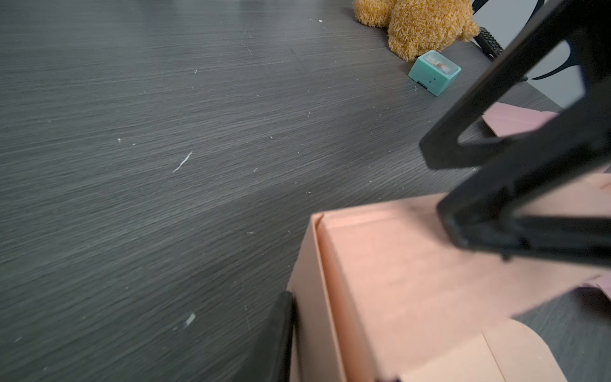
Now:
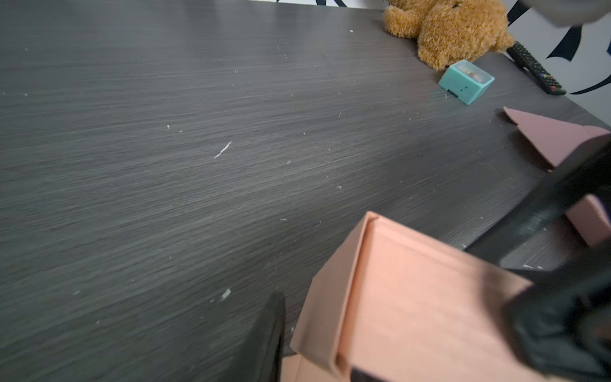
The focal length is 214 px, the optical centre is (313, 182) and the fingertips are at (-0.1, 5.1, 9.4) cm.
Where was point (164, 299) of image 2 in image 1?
[121, 334]
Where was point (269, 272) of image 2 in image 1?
[235, 291]
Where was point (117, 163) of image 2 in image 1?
[60, 187]
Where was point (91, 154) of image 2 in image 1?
[28, 178]
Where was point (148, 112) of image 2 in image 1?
[95, 124]
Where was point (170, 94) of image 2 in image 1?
[120, 102]
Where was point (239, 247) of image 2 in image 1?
[203, 268]
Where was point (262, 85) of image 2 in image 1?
[225, 86]
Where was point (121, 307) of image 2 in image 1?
[72, 348]
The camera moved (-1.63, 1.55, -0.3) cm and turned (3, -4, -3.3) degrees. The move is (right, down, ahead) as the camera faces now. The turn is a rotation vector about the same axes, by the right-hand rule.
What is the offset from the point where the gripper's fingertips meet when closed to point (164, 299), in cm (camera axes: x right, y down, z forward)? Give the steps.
Same point in image 1: (121, 334)
Lens distortion: small, but non-square pixels can throw off triangulation
Depth ~ 13.0 cm
Right of the camera ~ -9.1 cm
Down from the camera ~ 6.7 cm
Offset = (right, down, depth) - fingertips = (-9.1, 6.7, 13.0) - (-0.1, 5.1, 9.4) = (-9.0, 1.6, 3.6) cm
If I closed now, would that point be between the fingertips? no
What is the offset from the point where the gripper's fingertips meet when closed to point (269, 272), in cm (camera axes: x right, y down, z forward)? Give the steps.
Same point in image 1: (235, 291)
Lens distortion: small
Corrected for the turn = (235, 291) rotated by (-3, 4, 3.3) degrees = (243, 298)
Disparity in x = 243 - 269 = -26 px
Pixels from centre = 243 - 313 = -70 px
Depth = (focal length * move right - pixels from centre * move ahead) / disparity = (214 * (-1.63) - (-70) * (-0.3)) / (-26) = (-348.82 - 21) / (-26) = -369.82 / (-26) = 14.2 cm
Right of the camera ~ -3.0 cm
Down from the camera ~ 5.6 cm
Offset = (right, down, depth) - fingertips = (-3.0, 5.6, 14.2) - (-0.1, 5.1, 9.4) = (-2.9, 0.5, 4.8) cm
If I closed now, would that point be between the fingertips? no
